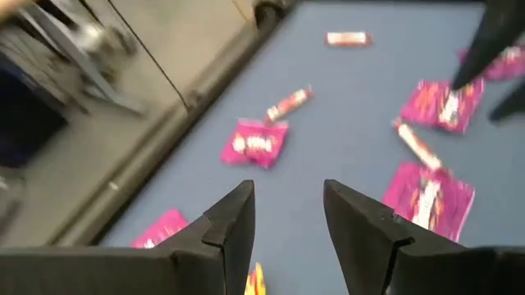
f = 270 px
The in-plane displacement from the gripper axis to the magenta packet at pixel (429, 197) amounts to 15.6 centimeters right and 8.1 centimeters down.
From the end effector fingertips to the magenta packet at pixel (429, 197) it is 22.3 centimeters.
